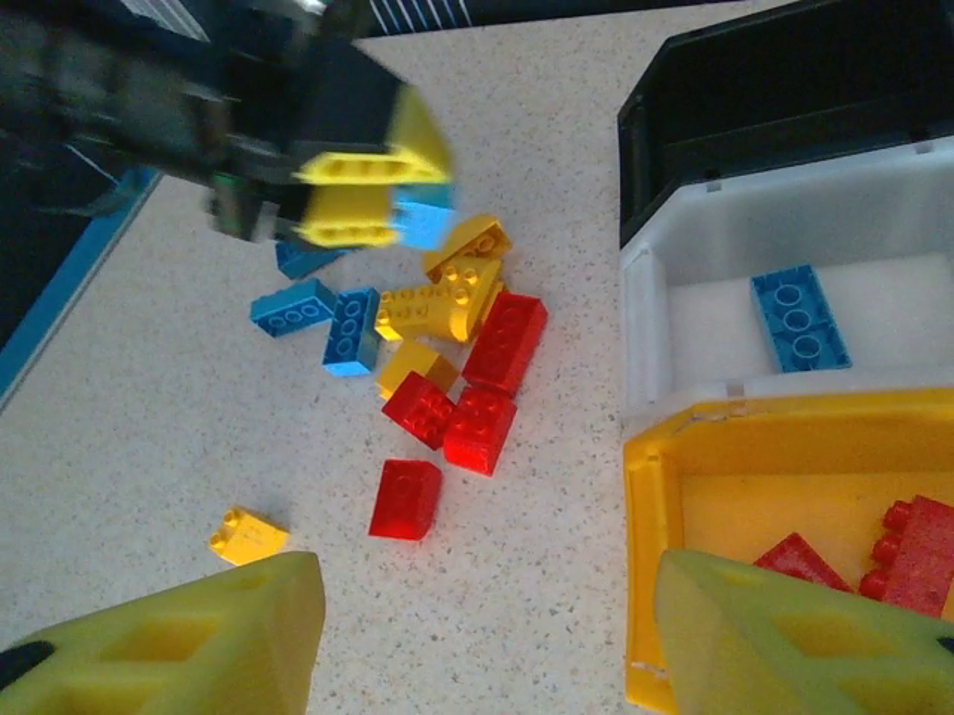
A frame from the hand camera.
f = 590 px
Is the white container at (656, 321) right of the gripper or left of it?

Right

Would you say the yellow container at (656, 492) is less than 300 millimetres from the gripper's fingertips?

Yep

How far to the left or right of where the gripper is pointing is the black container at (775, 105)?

19.1 centimetres to the right

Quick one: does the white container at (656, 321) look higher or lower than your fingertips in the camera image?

Higher

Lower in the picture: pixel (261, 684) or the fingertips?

Pixel (261, 684)

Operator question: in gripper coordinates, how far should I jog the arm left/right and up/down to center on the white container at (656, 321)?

9.3 centimetres to the right, 4.7 centimetres down

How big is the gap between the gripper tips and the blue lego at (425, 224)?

20.4 centimetres

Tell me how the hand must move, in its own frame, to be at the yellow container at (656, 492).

8.1 centimetres to the right, 10.4 centimetres down, 15.2 centimetres forward

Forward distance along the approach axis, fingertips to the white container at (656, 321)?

22.5 centimetres

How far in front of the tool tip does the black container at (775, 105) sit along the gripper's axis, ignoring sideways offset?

34.6 centimetres

